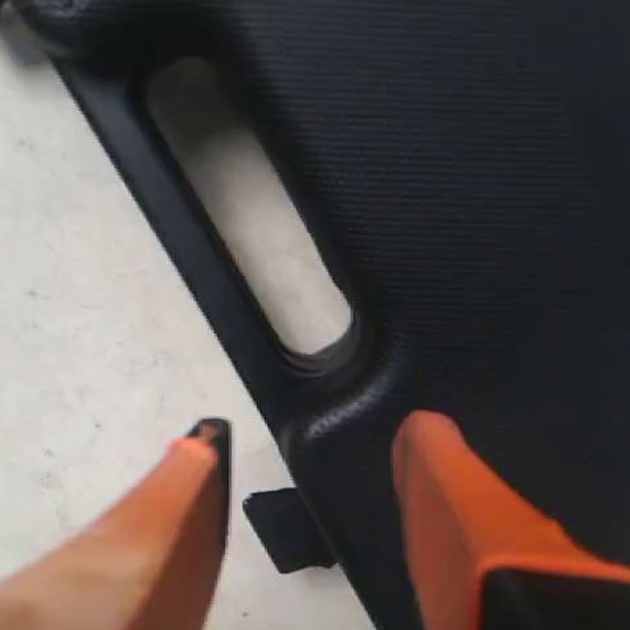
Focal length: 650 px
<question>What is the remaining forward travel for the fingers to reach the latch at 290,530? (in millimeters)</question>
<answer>About 60 millimeters.</answer>
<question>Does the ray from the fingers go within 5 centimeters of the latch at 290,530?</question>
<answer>No</answer>
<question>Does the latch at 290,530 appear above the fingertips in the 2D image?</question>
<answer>No.</answer>
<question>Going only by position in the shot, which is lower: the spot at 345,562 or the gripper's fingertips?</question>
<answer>The spot at 345,562.</answer>
